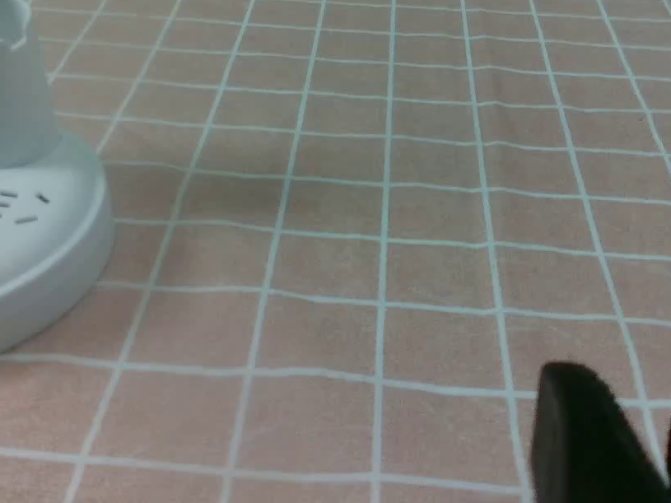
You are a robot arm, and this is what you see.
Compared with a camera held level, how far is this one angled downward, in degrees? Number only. 43
